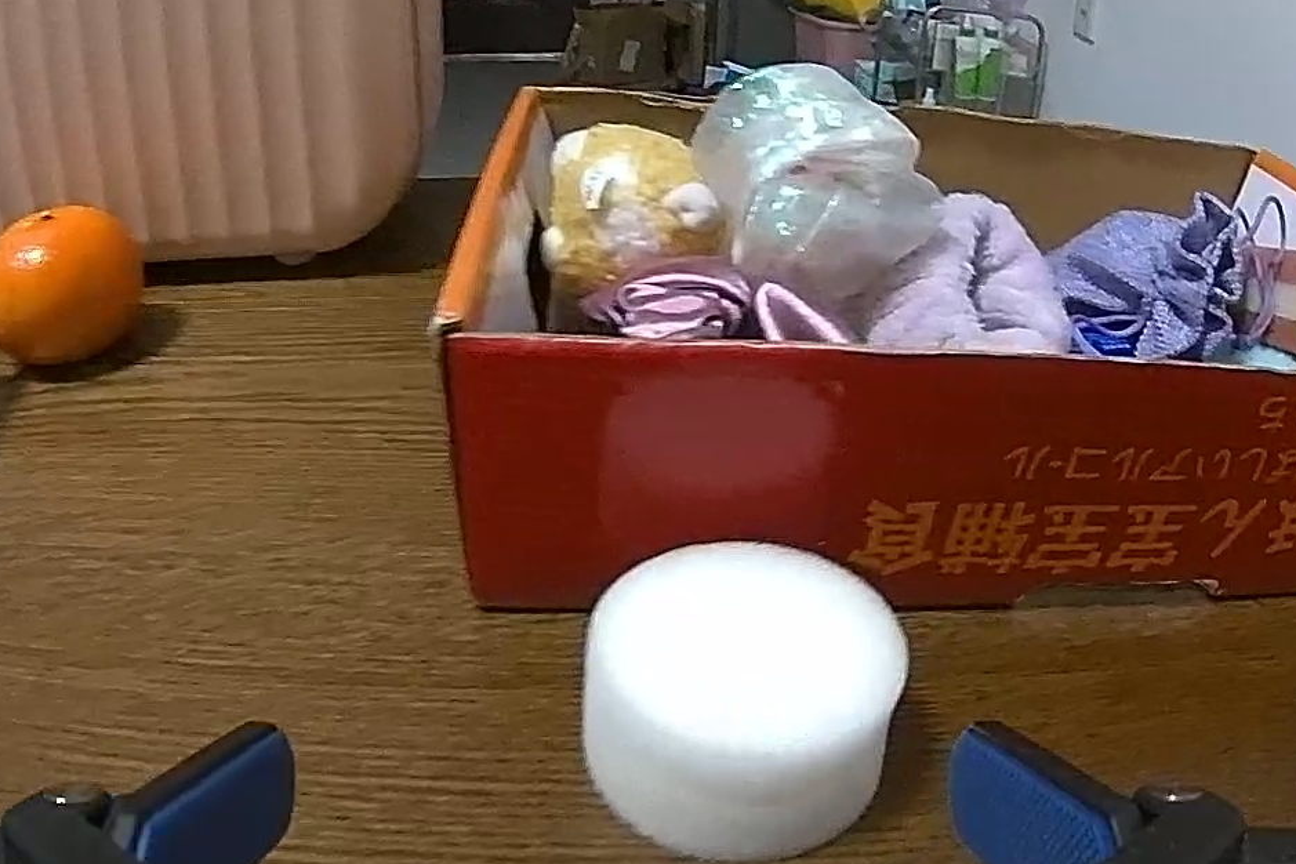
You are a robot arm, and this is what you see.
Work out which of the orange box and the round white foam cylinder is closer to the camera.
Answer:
I'd say the round white foam cylinder.
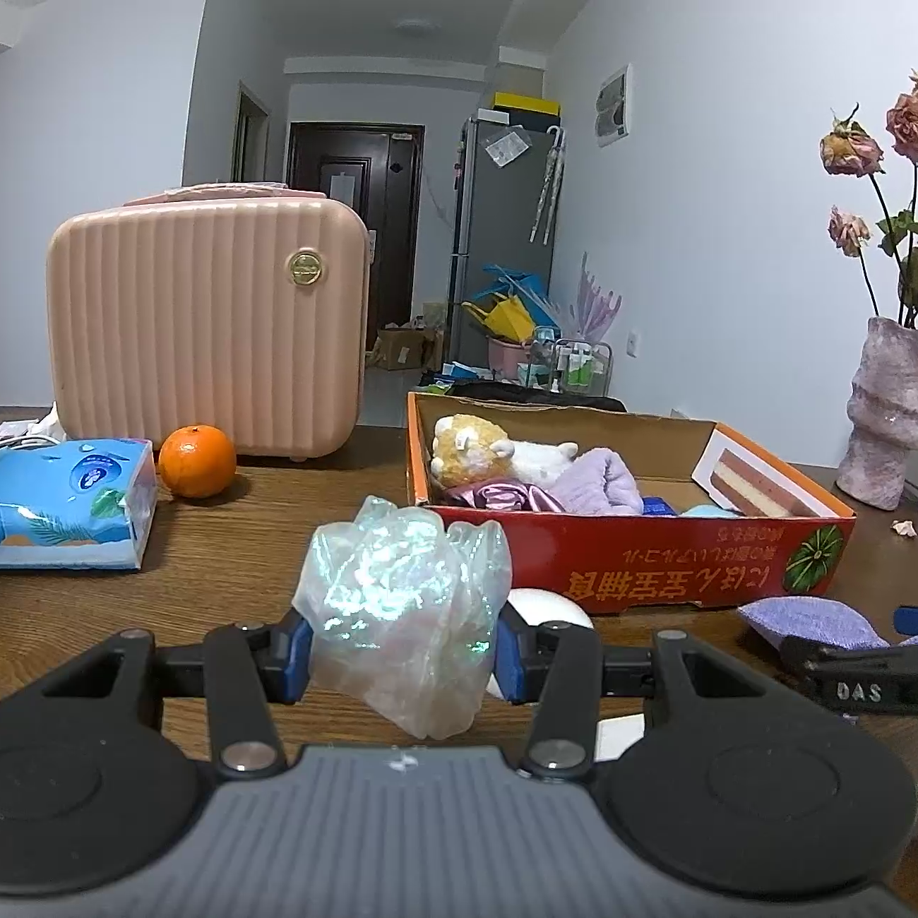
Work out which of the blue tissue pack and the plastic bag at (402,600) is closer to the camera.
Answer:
I'd say the plastic bag.
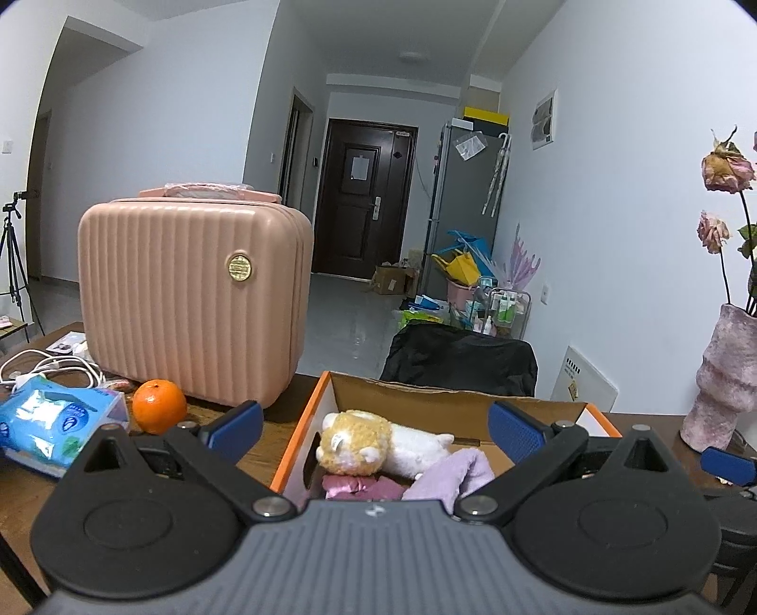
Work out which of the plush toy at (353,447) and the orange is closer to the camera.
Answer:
I'd say the plush toy.
